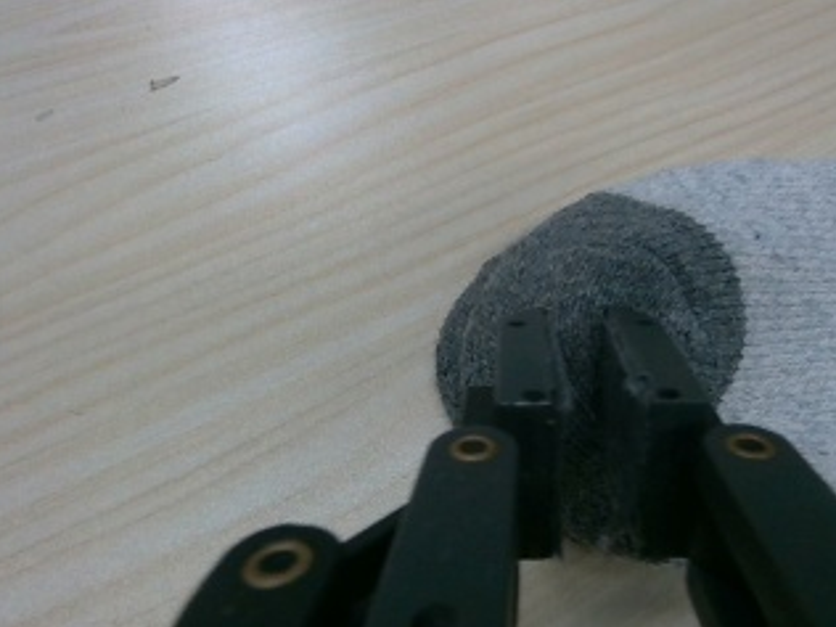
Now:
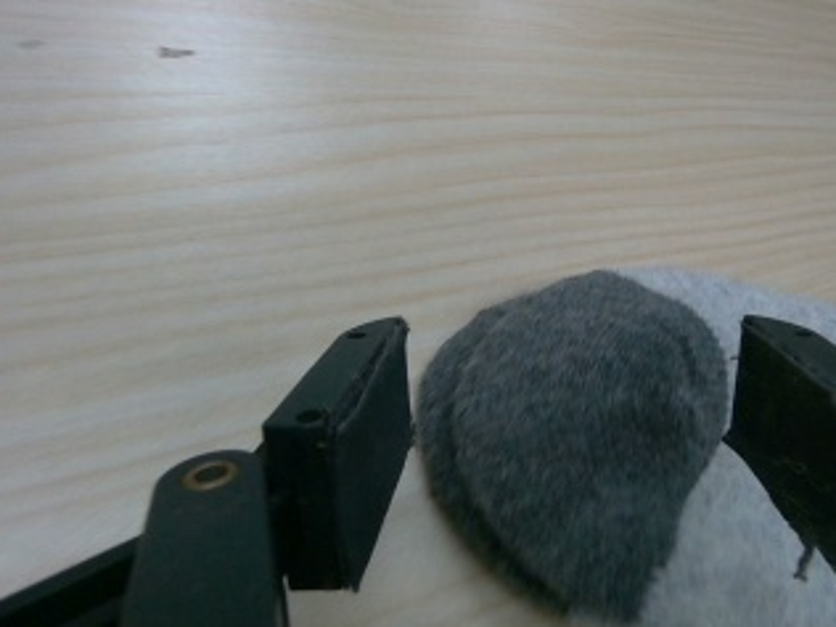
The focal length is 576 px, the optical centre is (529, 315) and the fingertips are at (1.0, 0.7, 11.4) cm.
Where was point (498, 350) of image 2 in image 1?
[489, 310]
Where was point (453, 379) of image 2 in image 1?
[458, 346]
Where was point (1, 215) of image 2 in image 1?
[56, 277]
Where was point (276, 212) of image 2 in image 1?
[278, 213]
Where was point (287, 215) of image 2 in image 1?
[288, 212]
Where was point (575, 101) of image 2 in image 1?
[563, 2]
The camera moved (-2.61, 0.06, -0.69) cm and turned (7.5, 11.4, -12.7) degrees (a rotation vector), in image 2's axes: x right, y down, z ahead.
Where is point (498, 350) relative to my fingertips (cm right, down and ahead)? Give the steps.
Same point in image 1: (489, 310)
Lens distortion: small
Corrected for the turn = (489, 310) rotated by (-7.5, -11.4, 12.7) degrees = (364, 364)
Shift in x = 364 - 498 = -134 px
Pixels from centre = 364 - 529 = -165 px
Depth = (focal length × move right - pixels from centre × move ahead) / shift = (576 × (-2.61) - (-165) × (-0.69)) / (-134) = (-1503.36 - 113.85) / (-134) = -1617.21 / (-134) = 12.1 cm
Right of the camera = (x - centre x) × depth / focal length = (498 - 529) × 12.1 / 576 = -0.7 cm
Down from the camera = (y - centre y) × depth / focal length = (350 - 315) × 12.1 / 576 = 0.7 cm
Offset = (right, down, depth) - fingertips = (-0.7, 0.7, 12.1) - (1.0, 0.7, 11.4) = (-1.7, 0.0, 0.7) cm
Would closing now pinch that exact spot? maybe
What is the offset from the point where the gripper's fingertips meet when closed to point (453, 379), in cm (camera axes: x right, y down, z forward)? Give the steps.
Same point in image 1: (458, 346)
Lens distortion: small
Corrected for the turn = (458, 346) rotated by (-7.5, -11.4, 12.7) degrees = (322, 395)
Shift in x = 322 - 453 = -131 px
Pixels from centre = 322 - 529 = -207 px
Depth = (focal length × move right - pixels from centre × move ahead) / shift = (576 × (-2.61) - (-207) × (-0.69)) / (-131) = (-1503.36 - 142.83) / (-131) = -1646.19 / (-131) = 12.6 cm
Right of the camera = (x - centre x) × depth / focal length = (453 - 529) × 12.6 / 576 = -1.7 cm
Down from the camera = (y - centre y) × depth / focal length = (379 - 315) × 12.6 / 576 = 1.4 cm
Offset = (right, down, depth) - fingertips = (-1.7, 1.4, 12.6) - (1.0, 0.7, 11.4) = (-2.7, 0.7, 1.2) cm
Would closing now pinch that exact spot? maybe
